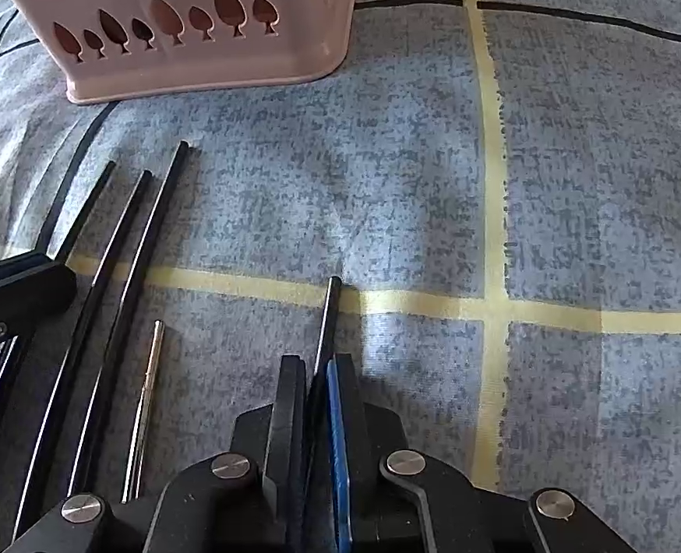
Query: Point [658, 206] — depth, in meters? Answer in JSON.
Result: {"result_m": 0.136}
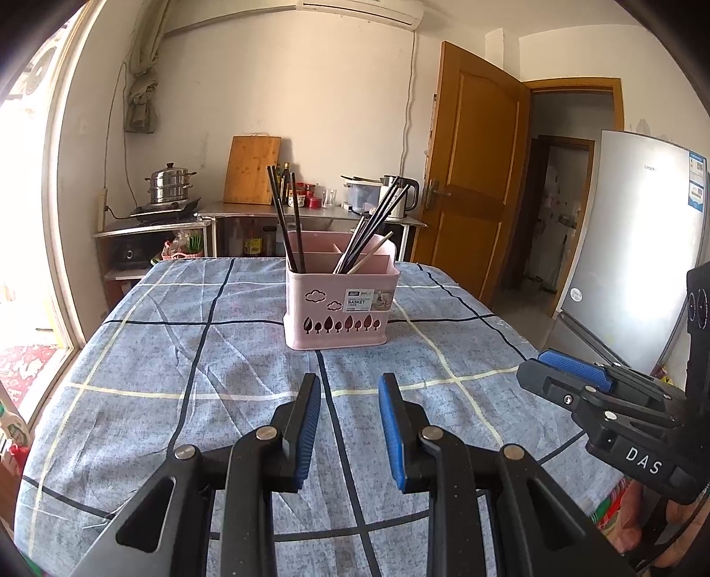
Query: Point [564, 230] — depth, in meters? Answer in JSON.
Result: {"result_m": 2.911}
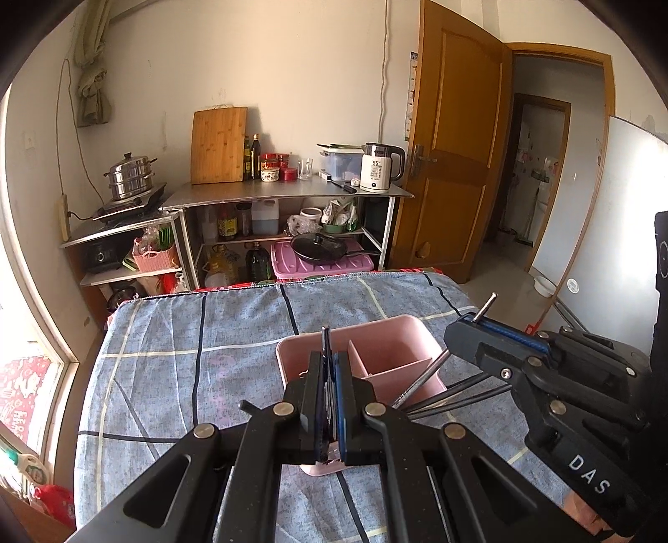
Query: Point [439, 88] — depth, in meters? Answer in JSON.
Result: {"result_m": 0.956}
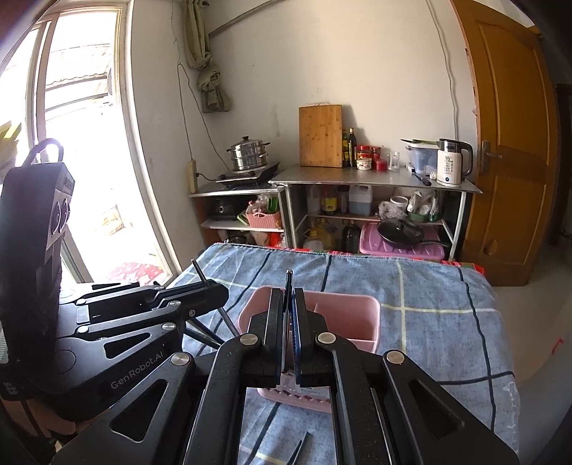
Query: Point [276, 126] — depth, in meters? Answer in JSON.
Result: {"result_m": 1.503}
